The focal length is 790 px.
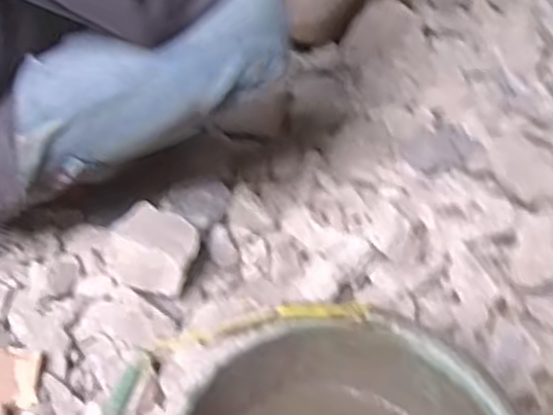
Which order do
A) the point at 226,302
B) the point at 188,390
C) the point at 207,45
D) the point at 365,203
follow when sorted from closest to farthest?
the point at 188,390, the point at 207,45, the point at 226,302, the point at 365,203

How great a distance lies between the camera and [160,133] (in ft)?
2.62

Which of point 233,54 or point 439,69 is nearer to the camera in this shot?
point 233,54

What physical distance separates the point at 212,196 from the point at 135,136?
0.23 m

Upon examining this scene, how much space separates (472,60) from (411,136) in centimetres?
19.4

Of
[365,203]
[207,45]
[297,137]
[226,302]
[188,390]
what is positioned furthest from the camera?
[297,137]

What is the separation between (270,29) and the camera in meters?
0.77

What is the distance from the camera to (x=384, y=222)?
101.3cm

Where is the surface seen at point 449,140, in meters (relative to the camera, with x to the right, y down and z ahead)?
(0.237, -0.092, 1.098)

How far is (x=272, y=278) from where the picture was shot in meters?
0.98

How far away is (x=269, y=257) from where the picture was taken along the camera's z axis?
990mm

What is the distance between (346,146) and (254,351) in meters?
0.55

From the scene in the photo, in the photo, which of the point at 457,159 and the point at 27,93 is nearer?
the point at 27,93

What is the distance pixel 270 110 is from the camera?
117.1 cm

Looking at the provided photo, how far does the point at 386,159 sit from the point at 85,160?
455 mm

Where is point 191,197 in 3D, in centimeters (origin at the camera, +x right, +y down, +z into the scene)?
(-11.1, -1.3, 101.3)

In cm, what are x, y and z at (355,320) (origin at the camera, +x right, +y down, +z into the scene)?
(6.4, 9.2, 64.6)

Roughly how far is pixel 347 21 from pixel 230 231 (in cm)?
46.5

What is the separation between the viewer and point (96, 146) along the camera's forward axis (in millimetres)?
788

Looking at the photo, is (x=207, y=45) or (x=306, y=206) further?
(x=306, y=206)

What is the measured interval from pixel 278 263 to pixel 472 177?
28.3cm

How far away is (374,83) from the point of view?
4.001 ft

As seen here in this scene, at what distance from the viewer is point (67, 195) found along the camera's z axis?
984mm
